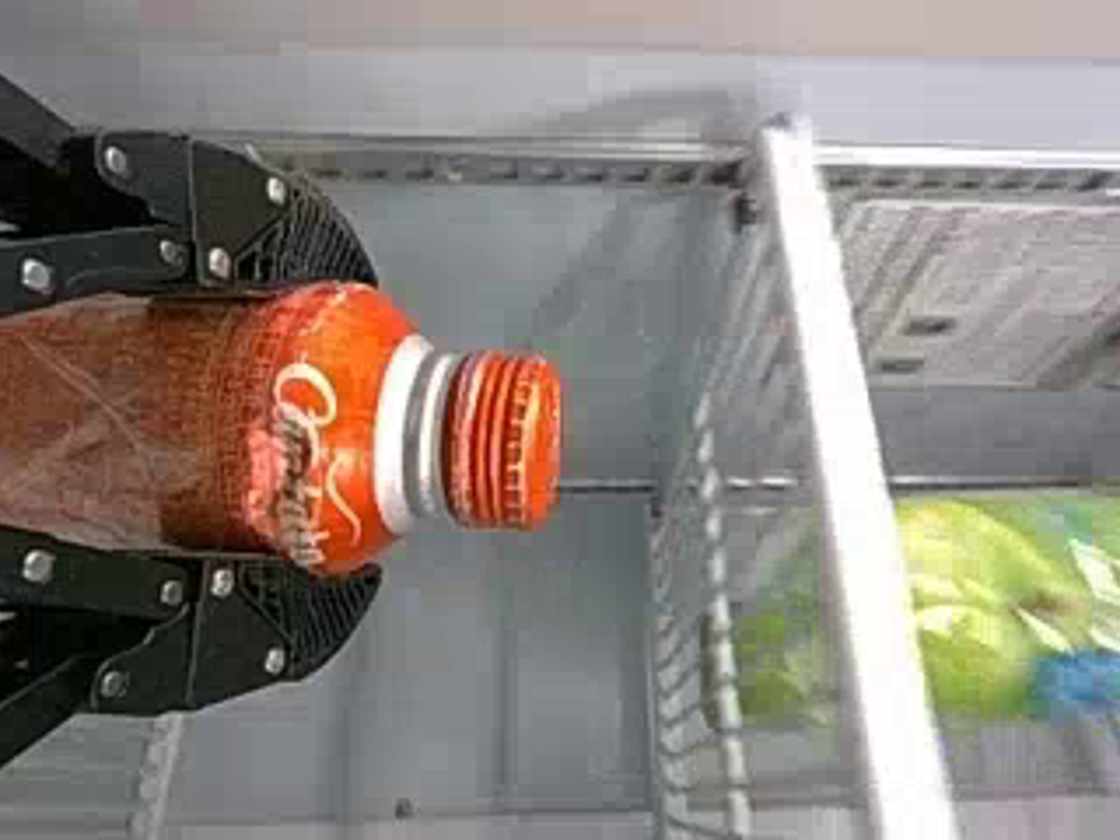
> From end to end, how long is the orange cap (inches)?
1.4 in
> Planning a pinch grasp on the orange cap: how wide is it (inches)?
0.9 in
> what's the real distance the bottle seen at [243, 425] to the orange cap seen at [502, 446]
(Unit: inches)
1.9 in
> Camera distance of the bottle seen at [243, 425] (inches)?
5.4 in
